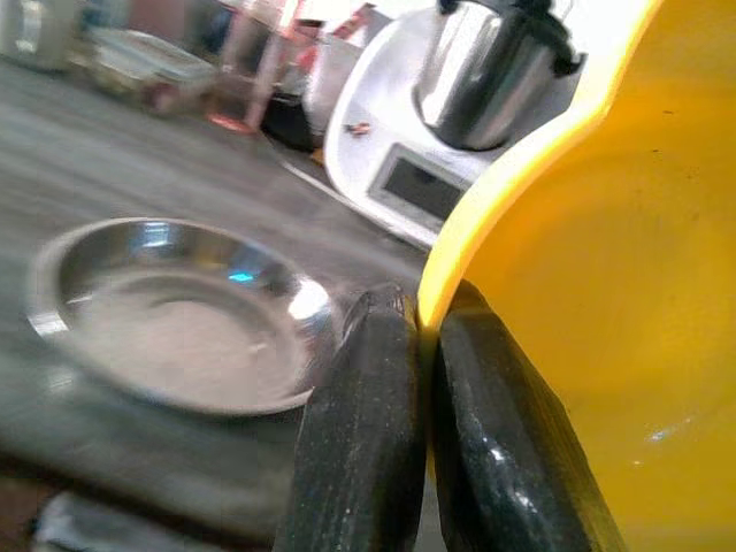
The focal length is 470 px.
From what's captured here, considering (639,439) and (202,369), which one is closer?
(639,439)

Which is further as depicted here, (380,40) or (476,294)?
(380,40)

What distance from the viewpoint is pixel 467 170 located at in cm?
59.5

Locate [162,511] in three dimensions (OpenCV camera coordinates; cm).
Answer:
(-8.3, 10.0, 19.0)

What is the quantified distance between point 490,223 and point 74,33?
23.26 inches

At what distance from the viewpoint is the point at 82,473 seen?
18.7 cm

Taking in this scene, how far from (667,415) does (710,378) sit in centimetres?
1.7

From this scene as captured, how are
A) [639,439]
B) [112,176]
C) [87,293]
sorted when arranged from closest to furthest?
[639,439] → [87,293] → [112,176]

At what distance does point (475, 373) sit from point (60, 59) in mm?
602

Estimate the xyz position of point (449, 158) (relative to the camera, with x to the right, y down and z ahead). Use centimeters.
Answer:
(10.7, -14.1, 59.6)

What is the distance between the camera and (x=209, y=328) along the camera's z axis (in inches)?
10.79

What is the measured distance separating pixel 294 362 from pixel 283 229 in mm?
213

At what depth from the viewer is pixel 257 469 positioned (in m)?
0.214

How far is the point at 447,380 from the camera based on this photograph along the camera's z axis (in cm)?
6.7

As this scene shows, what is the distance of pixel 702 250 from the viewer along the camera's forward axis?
0.131 metres

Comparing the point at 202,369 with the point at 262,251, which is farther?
the point at 262,251

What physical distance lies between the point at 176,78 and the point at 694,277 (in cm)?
55.9

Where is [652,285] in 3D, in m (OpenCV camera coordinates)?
(0.084, 0.005, 0.136)

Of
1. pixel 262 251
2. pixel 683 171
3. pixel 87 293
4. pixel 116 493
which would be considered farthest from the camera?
pixel 262 251

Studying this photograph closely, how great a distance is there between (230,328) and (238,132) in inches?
17.62

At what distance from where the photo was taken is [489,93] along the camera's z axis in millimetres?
554

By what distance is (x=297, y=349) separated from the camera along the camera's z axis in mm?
278

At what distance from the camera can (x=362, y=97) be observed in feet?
1.958
